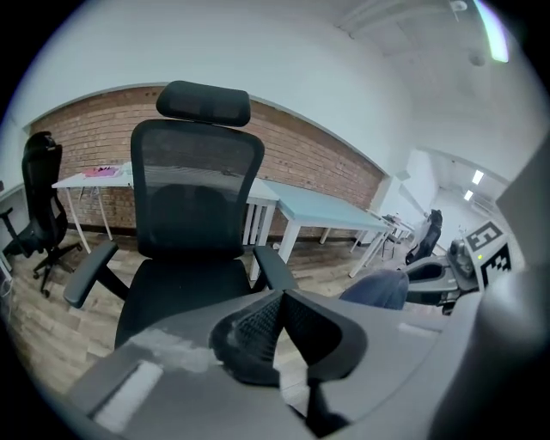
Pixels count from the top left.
The surface at (x=267, y=108) and the surface at (x=273, y=132): distance, in centimetres?
=> 22.3
The surface at (x=261, y=143) and the surface at (x=375, y=255): distance, in centimetres?
=> 267.1
The surface at (x=302, y=229) and the surface at (x=236, y=184): distance, in centimetres?
=> 138.0
Depth estimate for the surface at (x=261, y=143), please. (in centimetres)
=> 47.1
What's the depth of the surface at (x=302, y=229) in this frame, in centimetres?
=> 175.3
depth of the surface at (x=236, y=184)
(in centimetres)
=> 47.9
Is the surface at (x=273, y=132) nearer the camera than the surface at (x=375, y=255) is? Reply YES or NO.
=> YES
Please verify whether the lens is less than 200 cm from the surface at (x=267, y=108). Reply YES or NO.
=> YES
